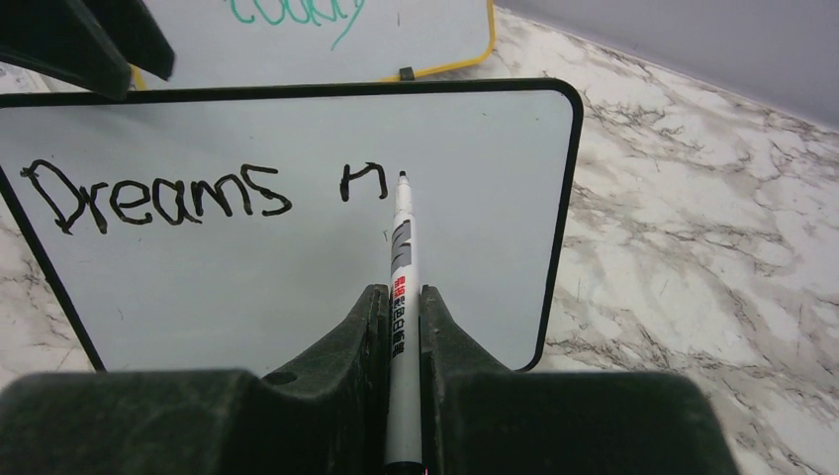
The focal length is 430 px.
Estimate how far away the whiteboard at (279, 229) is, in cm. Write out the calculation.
Actual size ≈ 29.4 cm
Edge pixels: (26, 236), (564, 222)
Size in pixels = sqrt((564 - 26)^2 + (236 - 222)^2) = 538 px
Distance = focal length * actual size / size in pixels = 430 * 29.4 / 538 = 23.5 cm
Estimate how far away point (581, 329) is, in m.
0.37
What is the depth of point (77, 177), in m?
0.21
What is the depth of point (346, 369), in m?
0.08
